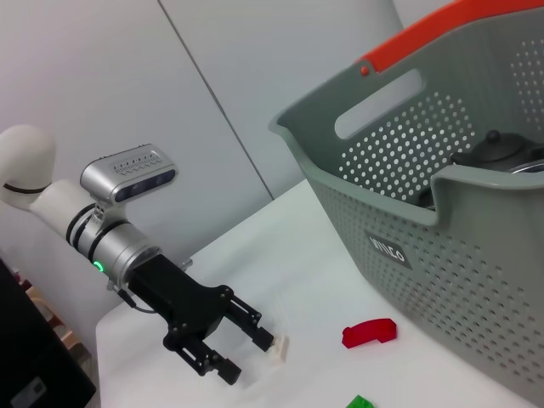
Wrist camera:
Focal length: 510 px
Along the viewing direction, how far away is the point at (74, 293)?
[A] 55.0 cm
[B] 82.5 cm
B

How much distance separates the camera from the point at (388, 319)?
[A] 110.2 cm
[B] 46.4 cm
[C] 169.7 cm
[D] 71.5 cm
B

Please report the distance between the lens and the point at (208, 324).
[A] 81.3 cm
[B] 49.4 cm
B

